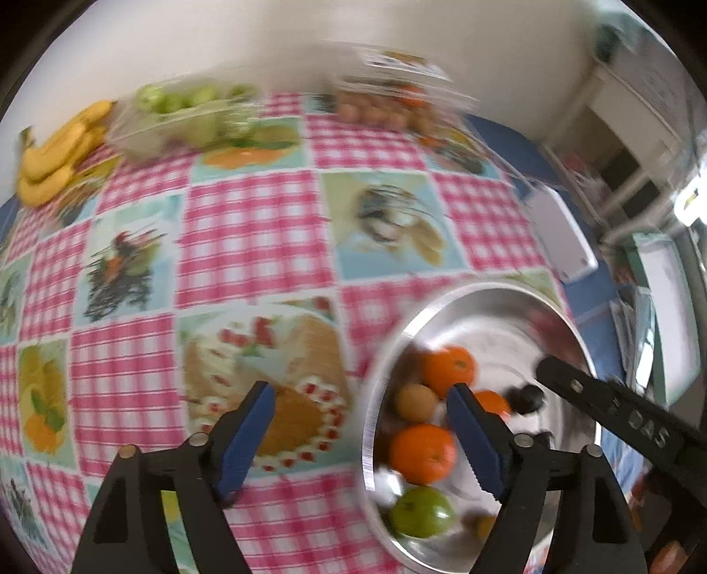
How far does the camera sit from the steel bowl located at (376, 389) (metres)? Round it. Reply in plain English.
That's 0.15 m.
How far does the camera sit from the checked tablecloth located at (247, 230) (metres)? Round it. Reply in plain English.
That's 0.20 m.
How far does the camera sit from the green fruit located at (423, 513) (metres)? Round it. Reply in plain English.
That's 0.12 m.
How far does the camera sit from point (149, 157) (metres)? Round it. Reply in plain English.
That's 0.20 m.
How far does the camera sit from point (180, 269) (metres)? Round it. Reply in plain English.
That's 0.18 m.
